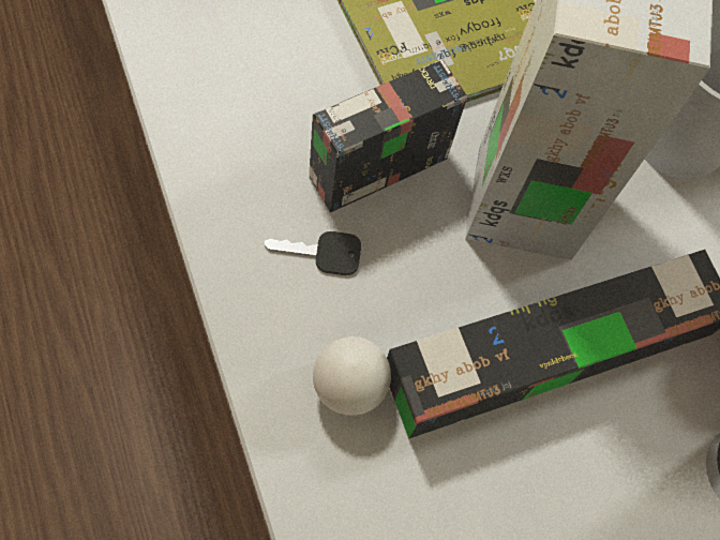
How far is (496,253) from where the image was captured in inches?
22.66

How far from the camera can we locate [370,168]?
1.800 feet

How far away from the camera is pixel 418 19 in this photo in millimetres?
626

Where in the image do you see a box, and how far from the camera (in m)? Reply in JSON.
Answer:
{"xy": [556, 342], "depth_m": 0.515}

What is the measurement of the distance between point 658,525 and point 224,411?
813 millimetres

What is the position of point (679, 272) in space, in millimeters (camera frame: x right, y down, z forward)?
(184, 2, 537)

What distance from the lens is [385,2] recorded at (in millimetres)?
630

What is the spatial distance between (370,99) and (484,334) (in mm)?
145

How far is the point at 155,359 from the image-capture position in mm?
1274

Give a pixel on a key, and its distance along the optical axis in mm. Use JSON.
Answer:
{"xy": [326, 252], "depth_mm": 563}

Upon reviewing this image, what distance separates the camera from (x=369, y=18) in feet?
2.045

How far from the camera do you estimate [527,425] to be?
1.756ft

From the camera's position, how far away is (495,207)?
0.533m

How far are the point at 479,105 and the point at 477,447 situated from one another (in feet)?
0.740

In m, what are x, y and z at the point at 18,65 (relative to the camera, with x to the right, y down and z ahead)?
(-0.508, -0.305, 1.430)
